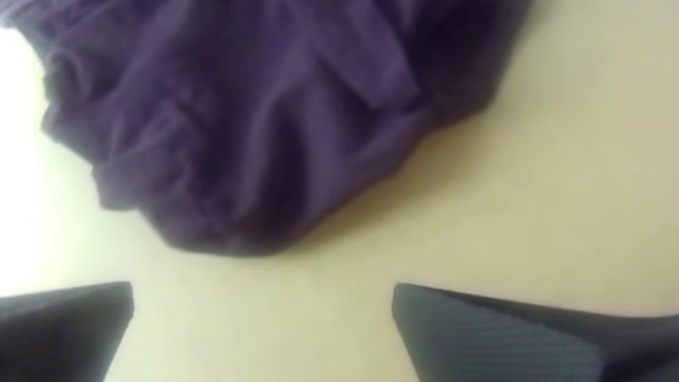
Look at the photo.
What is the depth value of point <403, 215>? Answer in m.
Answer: Around 0.222 m
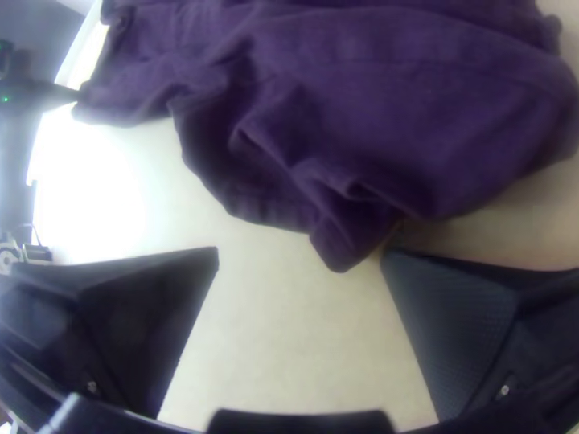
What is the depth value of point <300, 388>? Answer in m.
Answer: Around 0.131 m
